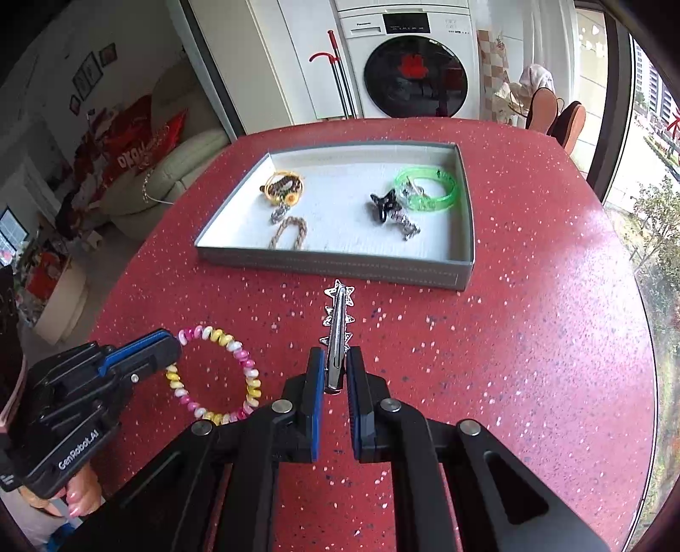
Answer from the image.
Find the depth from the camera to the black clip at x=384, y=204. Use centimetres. 25.8
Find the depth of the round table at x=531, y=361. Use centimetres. 15.4
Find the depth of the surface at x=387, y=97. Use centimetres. 100.7
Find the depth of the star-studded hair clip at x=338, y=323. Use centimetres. 13.8
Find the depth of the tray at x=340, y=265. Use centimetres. 22.4
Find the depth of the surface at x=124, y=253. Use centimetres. 159.3
